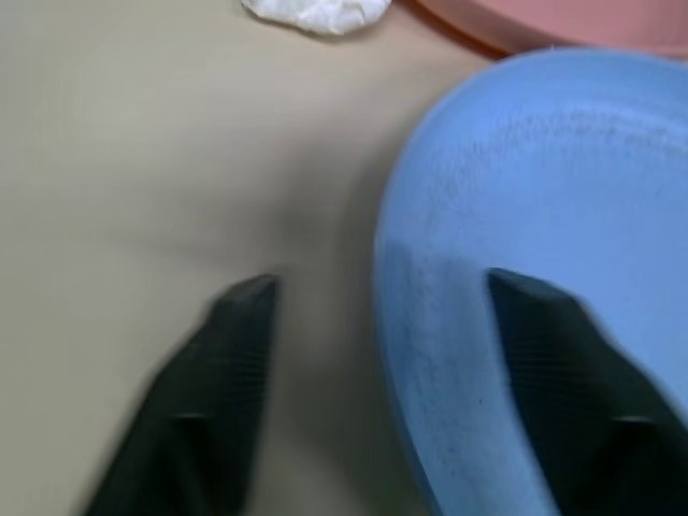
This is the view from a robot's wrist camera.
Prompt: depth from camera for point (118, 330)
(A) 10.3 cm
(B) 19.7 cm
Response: A

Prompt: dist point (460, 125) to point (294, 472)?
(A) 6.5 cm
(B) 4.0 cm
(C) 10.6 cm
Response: C

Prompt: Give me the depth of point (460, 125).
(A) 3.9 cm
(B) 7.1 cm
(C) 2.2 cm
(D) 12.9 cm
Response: D

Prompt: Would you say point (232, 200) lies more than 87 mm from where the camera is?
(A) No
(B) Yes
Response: B

